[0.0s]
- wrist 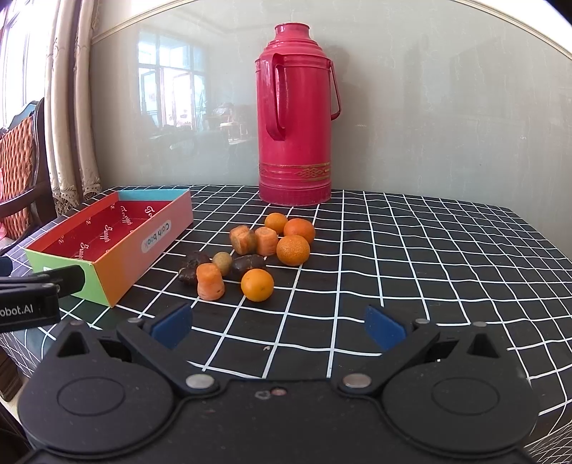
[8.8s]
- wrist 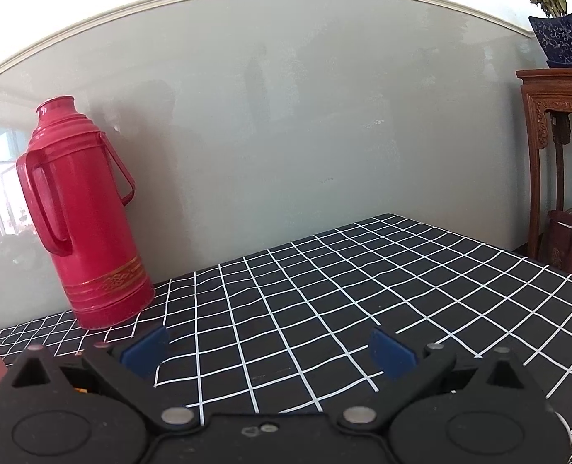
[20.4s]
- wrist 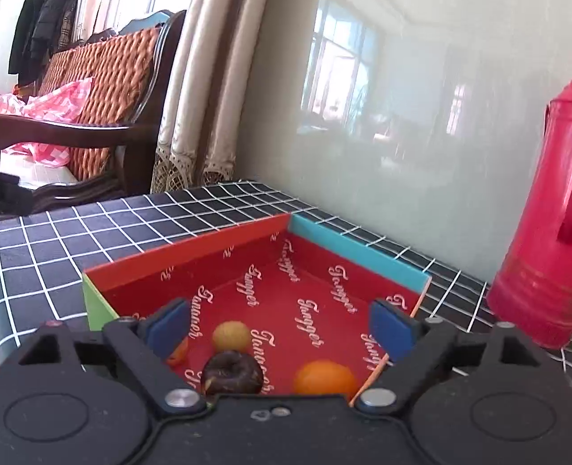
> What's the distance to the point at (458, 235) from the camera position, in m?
0.476
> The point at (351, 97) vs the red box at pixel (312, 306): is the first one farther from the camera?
Yes
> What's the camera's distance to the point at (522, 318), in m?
0.309
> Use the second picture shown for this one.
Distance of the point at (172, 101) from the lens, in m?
0.482
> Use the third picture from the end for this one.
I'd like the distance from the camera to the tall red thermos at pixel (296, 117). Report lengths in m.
0.414
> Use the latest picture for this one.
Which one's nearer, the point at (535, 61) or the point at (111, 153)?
point at (535, 61)
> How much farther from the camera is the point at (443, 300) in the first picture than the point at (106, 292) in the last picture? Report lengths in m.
0.044
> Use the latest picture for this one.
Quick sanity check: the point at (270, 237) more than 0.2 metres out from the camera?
Yes
